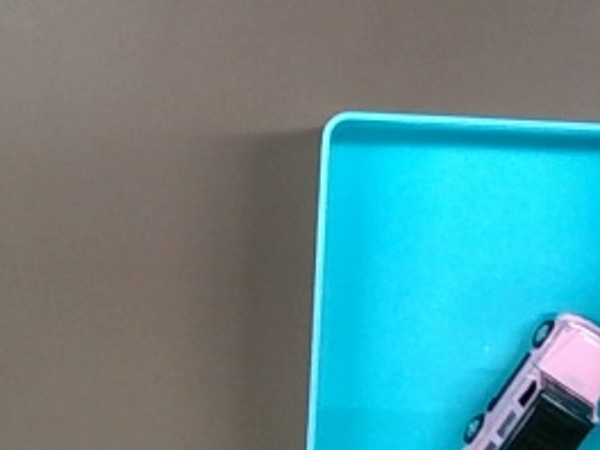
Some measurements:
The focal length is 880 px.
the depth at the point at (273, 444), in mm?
619 mm.
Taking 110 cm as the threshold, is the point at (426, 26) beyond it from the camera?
No.
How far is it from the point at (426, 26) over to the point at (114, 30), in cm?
20.9 cm.
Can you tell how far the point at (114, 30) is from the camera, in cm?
58.3 cm.
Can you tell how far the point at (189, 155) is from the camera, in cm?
59.4 cm.
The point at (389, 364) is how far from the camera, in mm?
610 mm.
